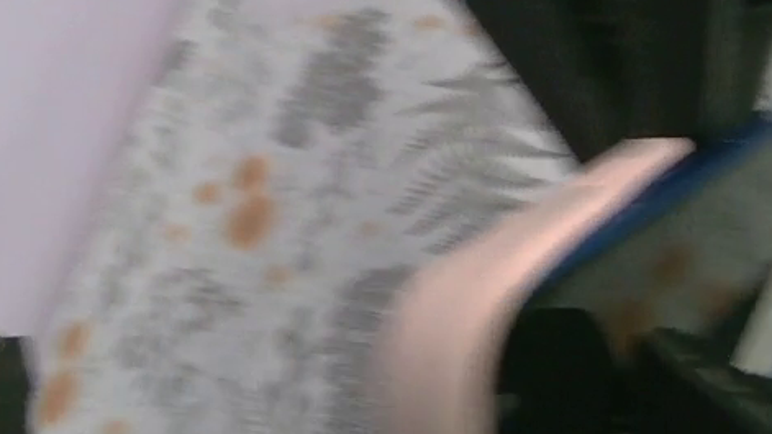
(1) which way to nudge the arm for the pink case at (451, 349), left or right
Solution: right
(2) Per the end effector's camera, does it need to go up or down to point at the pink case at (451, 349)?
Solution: up
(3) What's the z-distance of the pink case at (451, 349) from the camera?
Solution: around 78 mm
